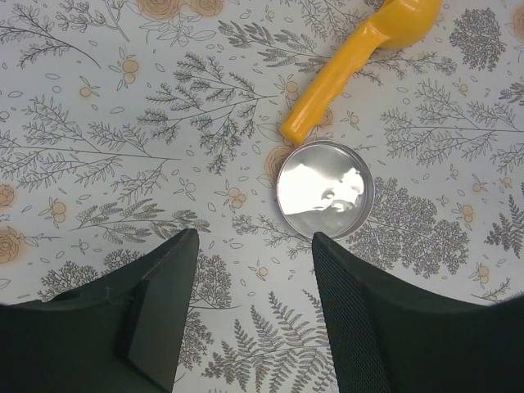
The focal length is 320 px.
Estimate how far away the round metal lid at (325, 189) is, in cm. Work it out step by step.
Actual span ≈ 8.8 cm
Edges: (277, 189), (373, 189)
Apparent span = 373 − 277 = 96 px
Distance from the camera = focal length × actual span ÷ apparent span = 320 × 8.8 ÷ 96 = 29.3 cm
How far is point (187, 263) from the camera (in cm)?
13.4
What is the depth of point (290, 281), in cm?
27.9
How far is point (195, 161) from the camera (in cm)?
27.2
